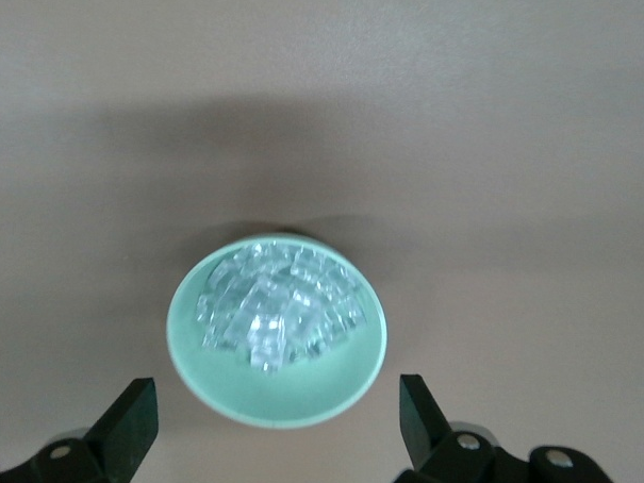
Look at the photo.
Query: The ice seen at (x=277, y=306): nearer than 200 mm to the end effector's fingertips?
Result: yes
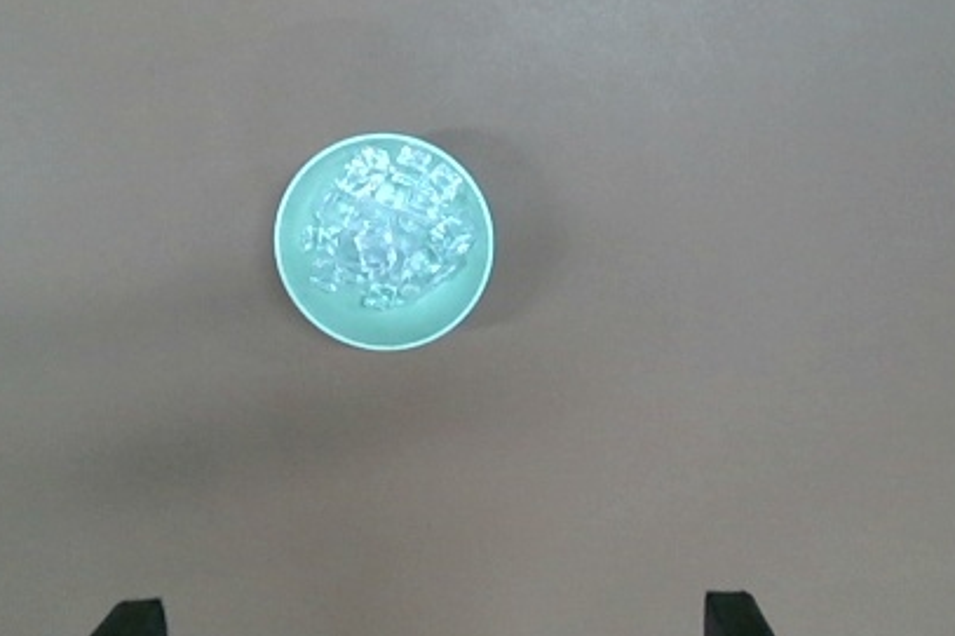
Query: The pale green bowl seen at (x=308, y=289): nearer than 250 mm to the end effector's fingertips?
Result: no
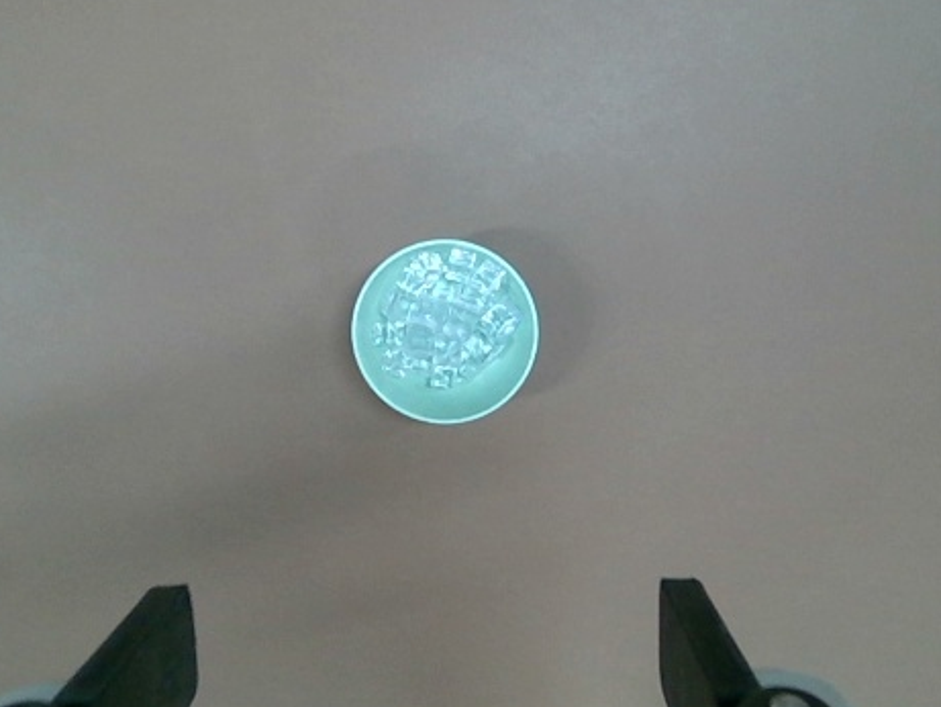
Query: The bowl seen at (x=378, y=366): nearer than 800 mm to the end effector's fingertips?
Result: yes
